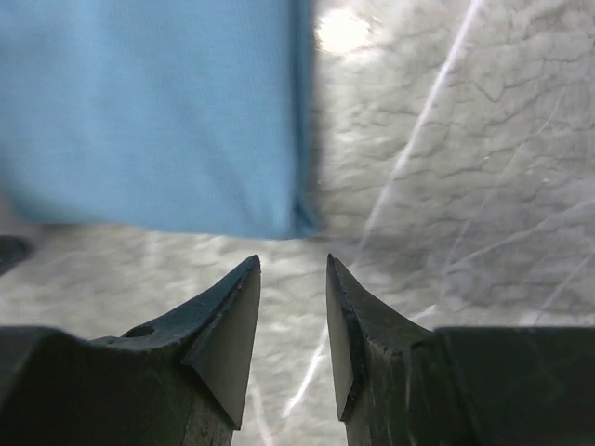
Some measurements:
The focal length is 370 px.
If I wanted my jaws lined up with the cloth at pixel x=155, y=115, how far would I slide sideways in centimetres? Format: JSON Count left as positive.

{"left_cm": 5.6}

Looking down the gripper's axis, how far ahead of the tips is the cloth in centimetres? Format: JSON

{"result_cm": 4.6}

